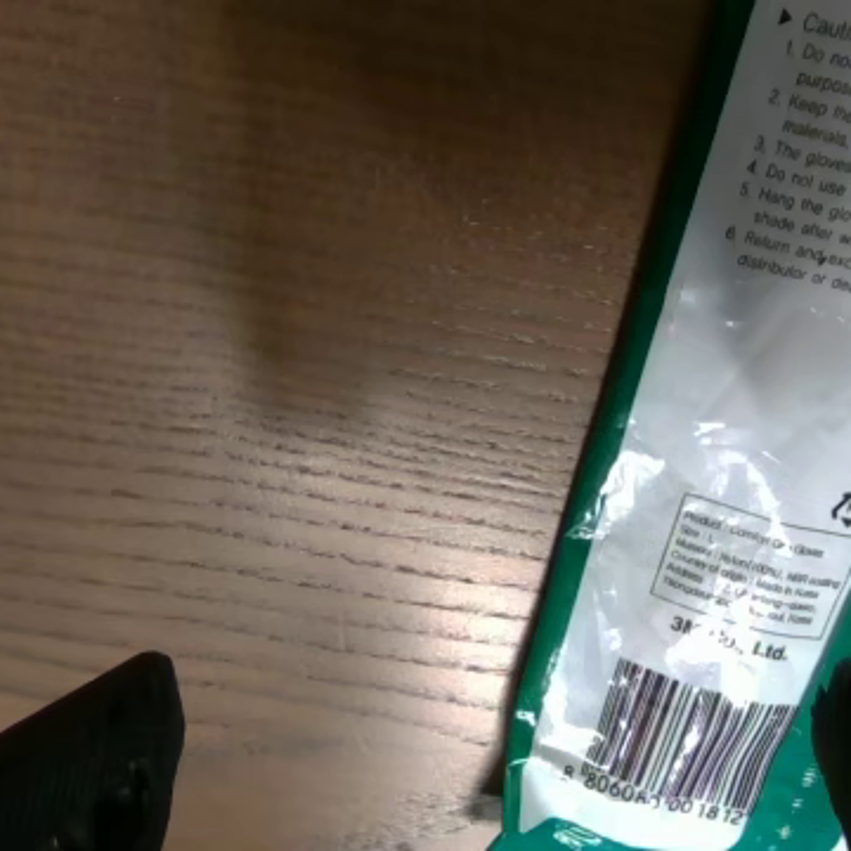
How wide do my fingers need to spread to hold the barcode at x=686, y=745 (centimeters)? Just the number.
3.6
